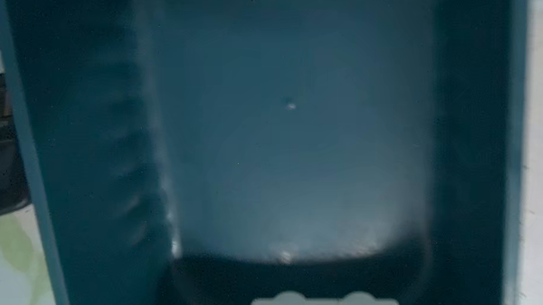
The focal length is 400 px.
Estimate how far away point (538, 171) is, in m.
0.19
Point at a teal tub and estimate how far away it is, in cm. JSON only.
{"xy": [54, 44], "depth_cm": 14.5}
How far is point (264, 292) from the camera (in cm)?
21.0
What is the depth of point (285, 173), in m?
0.20
